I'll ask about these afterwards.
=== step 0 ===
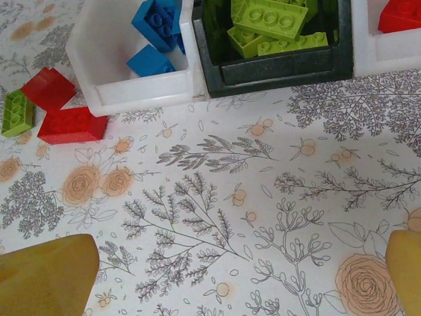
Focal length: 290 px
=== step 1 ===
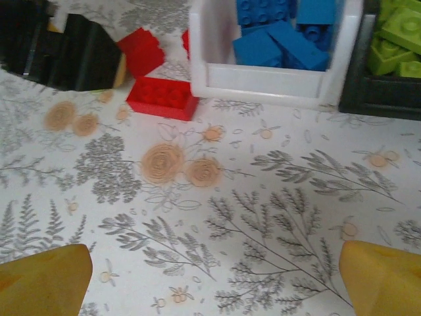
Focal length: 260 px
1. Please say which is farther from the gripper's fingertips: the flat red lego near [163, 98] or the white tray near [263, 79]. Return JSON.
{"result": "flat red lego"}
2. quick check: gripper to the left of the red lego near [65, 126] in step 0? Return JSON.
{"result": false}
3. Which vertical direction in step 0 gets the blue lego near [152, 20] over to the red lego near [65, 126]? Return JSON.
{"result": "down"}
